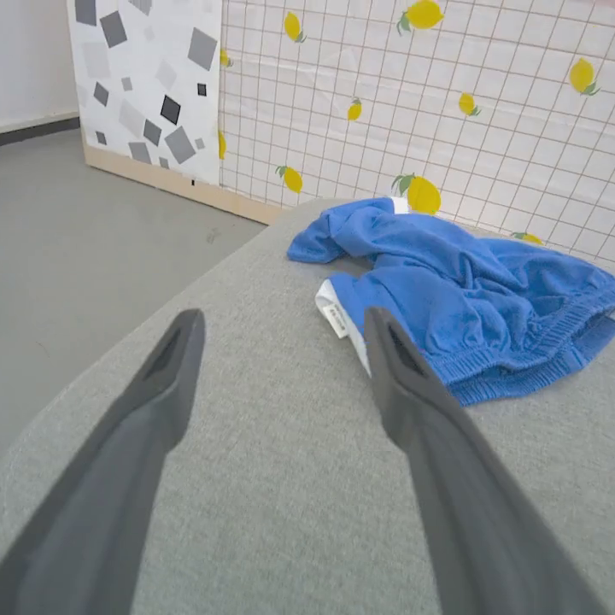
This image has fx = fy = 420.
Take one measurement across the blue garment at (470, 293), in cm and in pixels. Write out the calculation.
Real size ≈ 21.7 cm
Edges: (342, 205), (579, 369)
Size in the image = √((579 - 342)² + (369 - 205)²) = 288 px
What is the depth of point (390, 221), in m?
0.340
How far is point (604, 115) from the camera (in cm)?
74.4
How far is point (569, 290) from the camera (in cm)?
28.2
